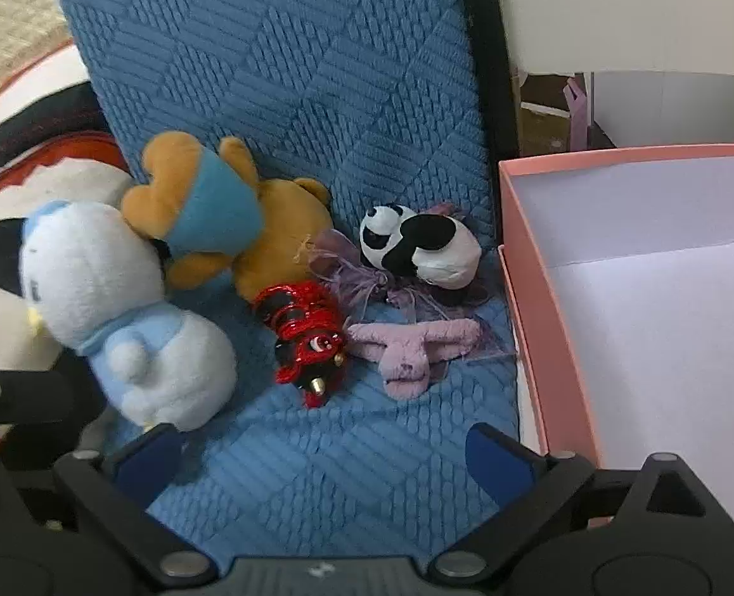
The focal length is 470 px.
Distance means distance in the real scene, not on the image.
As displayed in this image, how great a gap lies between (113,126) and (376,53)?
24.9cm

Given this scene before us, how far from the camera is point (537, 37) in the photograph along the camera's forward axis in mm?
270

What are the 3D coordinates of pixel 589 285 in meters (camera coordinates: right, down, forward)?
(0.187, -0.011, 0.363)

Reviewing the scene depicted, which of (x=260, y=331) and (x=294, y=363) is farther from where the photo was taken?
(x=260, y=331)

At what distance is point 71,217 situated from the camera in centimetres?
31.7

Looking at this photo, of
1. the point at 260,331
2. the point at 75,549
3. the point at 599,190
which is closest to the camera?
the point at 75,549

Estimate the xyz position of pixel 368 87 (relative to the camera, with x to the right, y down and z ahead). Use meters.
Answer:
(0.004, -0.155, 0.323)

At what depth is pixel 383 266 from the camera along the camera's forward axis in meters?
0.360

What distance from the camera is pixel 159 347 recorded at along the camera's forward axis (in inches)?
13.40

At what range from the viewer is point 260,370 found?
38.4cm

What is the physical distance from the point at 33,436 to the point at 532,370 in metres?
0.408

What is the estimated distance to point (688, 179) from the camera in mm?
311

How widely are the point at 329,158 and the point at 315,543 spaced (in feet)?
0.949

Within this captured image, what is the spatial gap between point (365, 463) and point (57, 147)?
0.515 meters

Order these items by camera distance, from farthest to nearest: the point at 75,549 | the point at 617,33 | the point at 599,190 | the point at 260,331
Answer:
1. the point at 260,331
2. the point at 599,190
3. the point at 617,33
4. the point at 75,549

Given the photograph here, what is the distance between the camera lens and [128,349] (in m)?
0.321

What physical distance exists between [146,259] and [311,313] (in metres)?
0.143

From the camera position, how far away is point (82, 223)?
31.9cm

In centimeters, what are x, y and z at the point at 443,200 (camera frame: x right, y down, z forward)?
(6.3, -7.9, 37.4)

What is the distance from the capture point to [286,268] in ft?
1.308

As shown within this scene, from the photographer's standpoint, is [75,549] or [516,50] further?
[516,50]

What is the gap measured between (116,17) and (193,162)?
15.2 centimetres

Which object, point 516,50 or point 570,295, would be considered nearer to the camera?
point 516,50
